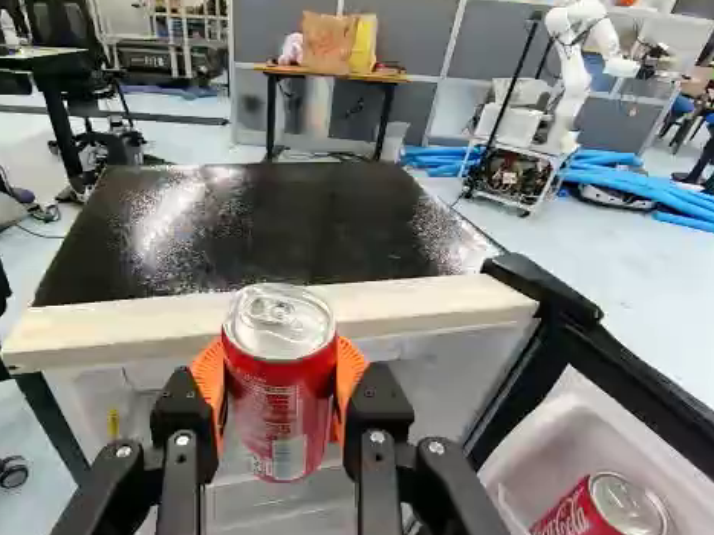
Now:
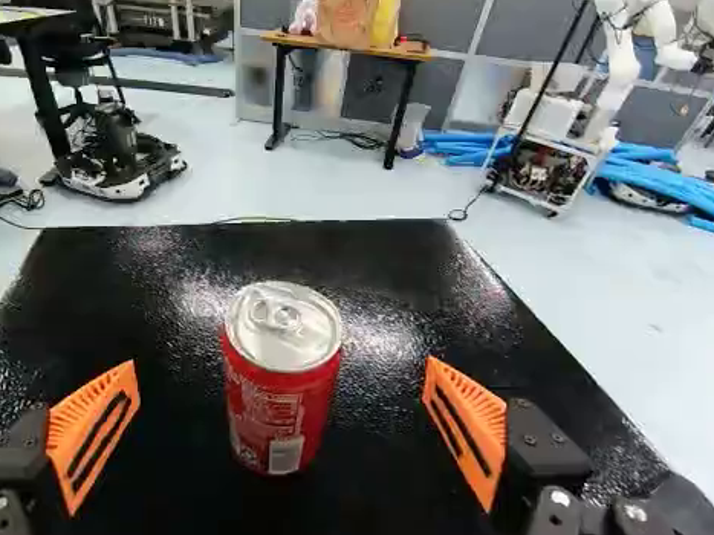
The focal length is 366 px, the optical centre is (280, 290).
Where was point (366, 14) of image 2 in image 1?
[346, 45]
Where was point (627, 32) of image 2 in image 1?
[576, 48]
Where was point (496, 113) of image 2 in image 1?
[467, 127]
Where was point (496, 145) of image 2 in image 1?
[469, 155]
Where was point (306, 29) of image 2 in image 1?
[293, 60]
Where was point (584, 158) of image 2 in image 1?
[549, 161]
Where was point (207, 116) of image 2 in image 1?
[206, 142]
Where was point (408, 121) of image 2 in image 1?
[390, 138]
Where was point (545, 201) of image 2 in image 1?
[517, 202]
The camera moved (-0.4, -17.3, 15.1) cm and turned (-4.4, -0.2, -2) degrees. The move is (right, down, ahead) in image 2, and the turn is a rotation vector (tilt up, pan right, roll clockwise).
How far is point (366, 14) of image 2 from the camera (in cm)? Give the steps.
Same point in image 1: (346, 45)
Lens distortion: small
Without the rotation = (346, 45) rotated by (4.4, 0.2, 2) degrees = (361, 5)
Shift in y = 5 - 14 = -9 px, too small to triangulate
Depth ≈ 196.0 cm
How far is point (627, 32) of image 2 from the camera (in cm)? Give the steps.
Same point in image 1: (576, 48)
Lens distortion: too large to triangulate
Depth ≈ 175.8 cm
